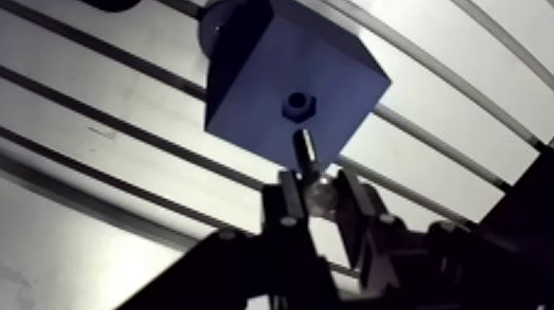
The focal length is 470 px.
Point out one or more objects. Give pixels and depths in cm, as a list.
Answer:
- blue cube [269,61]: 22.9 cm

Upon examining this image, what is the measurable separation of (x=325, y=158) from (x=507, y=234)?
1.96m

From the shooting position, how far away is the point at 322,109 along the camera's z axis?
24.7 centimetres

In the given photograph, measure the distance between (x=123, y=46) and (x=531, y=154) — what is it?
0.35 meters

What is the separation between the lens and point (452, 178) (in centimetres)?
37.9

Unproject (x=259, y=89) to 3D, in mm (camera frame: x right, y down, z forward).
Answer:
(-9, -33, 237)

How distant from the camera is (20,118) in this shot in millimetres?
305

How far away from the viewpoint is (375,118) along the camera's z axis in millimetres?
337

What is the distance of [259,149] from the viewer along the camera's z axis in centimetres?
25.8

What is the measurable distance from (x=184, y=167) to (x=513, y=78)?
0.26m

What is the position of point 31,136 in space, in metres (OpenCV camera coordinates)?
(-0.182, -0.013, 0.314)

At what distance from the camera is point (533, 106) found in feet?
1.14

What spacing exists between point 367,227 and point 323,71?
0.379 ft

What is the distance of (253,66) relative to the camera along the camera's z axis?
229mm

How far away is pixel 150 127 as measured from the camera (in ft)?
1.06

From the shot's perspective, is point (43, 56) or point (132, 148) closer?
point (43, 56)

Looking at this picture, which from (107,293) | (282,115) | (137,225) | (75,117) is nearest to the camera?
(282,115)

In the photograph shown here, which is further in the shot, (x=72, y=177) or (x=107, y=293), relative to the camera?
(x=107, y=293)
